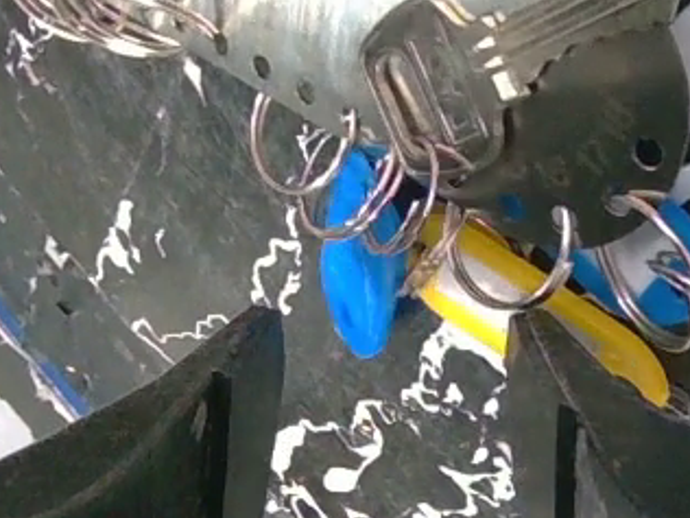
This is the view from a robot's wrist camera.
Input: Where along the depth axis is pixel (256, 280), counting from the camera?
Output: roughly 21 centimeters
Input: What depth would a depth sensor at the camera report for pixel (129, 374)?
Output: roughly 28 centimeters
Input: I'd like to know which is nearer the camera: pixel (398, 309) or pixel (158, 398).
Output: pixel (158, 398)
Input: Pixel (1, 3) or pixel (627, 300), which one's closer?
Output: pixel (627, 300)
